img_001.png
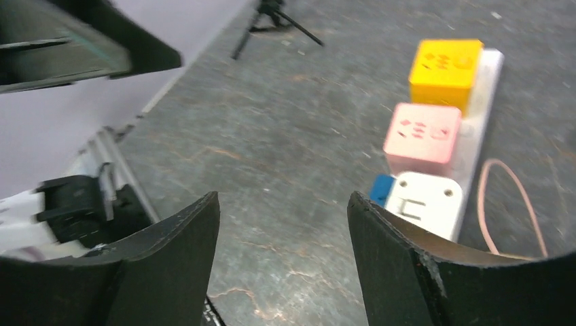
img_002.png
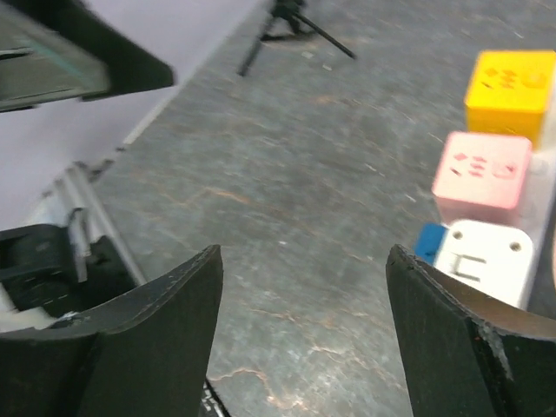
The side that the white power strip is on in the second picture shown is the right.
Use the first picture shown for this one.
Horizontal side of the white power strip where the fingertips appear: left
